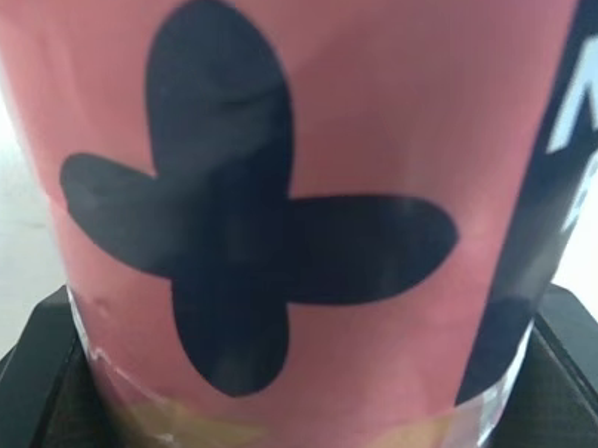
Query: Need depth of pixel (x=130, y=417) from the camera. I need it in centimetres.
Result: 6.2 centimetres.
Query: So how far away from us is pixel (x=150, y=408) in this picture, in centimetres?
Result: 5.9 centimetres.
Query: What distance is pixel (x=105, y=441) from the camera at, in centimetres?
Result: 7.0 centimetres.
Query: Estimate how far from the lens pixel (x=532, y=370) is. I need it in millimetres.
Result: 69 millimetres.
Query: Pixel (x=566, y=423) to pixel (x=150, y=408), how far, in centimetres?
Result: 4.5 centimetres.
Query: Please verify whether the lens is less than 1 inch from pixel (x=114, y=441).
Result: No.
